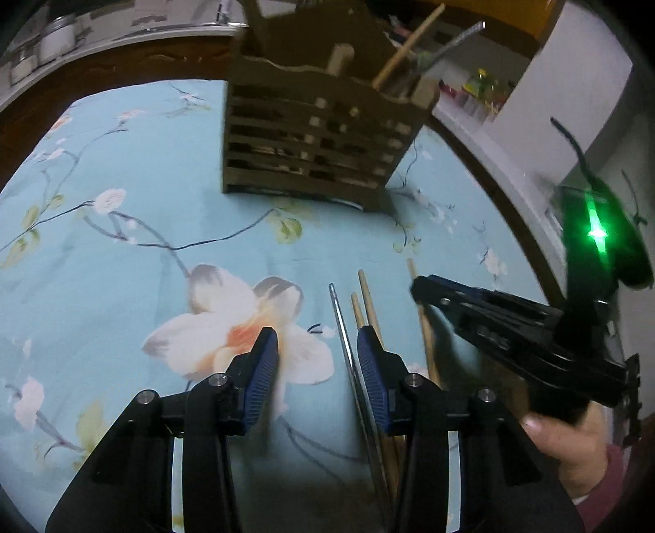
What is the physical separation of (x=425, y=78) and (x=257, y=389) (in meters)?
0.227

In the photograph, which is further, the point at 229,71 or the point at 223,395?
the point at 229,71

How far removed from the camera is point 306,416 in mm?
127

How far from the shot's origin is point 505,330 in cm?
9.4

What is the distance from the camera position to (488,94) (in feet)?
2.385

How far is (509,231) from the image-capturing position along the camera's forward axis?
34.3cm

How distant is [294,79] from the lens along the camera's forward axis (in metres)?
0.126

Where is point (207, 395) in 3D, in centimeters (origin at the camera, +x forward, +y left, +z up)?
(6.3, 3.2, -3.7)

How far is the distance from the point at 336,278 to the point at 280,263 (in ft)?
0.137

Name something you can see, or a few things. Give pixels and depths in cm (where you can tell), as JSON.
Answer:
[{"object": "counter", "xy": [42, 71]}, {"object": "slatted wooden utensil holder", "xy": [315, 140], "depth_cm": 16.9}, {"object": "metal chopstick", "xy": [342, 328], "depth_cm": 16.4}]

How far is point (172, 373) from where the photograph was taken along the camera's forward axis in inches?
4.61

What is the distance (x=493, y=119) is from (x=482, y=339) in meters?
0.957

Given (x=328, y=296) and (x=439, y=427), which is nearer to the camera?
(x=439, y=427)

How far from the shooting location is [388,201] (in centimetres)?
25.9

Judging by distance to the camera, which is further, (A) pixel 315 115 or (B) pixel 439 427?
(A) pixel 315 115

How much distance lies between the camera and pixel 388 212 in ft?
0.814

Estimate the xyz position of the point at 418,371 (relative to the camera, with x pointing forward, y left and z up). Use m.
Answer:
(0.162, -0.075, -0.074)

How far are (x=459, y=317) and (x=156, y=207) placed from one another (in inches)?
8.96
